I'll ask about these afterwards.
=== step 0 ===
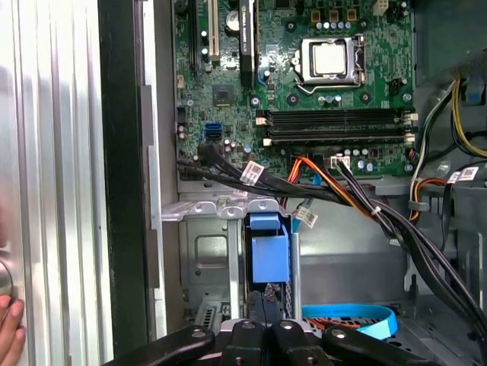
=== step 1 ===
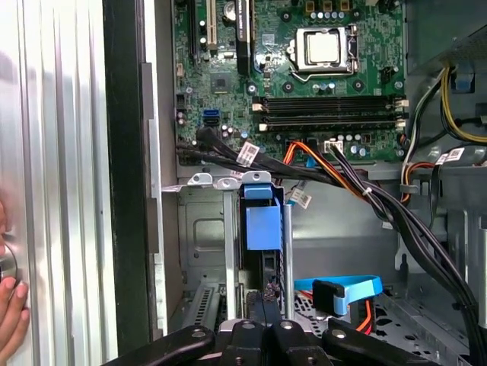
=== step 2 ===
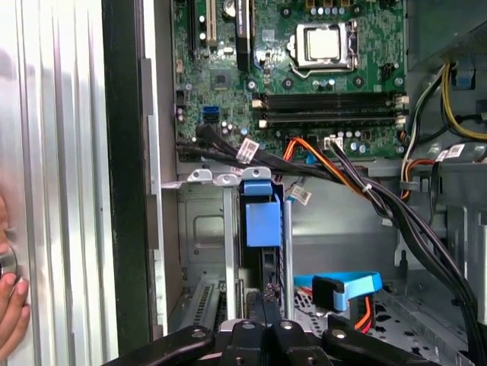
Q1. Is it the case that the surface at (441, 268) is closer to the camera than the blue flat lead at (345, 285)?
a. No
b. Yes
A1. a

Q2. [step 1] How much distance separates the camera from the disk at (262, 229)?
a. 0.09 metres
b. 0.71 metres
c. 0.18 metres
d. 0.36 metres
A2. c

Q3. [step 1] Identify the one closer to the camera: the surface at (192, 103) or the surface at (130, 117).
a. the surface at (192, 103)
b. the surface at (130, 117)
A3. b

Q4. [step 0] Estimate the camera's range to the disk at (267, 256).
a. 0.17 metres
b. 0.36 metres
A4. a

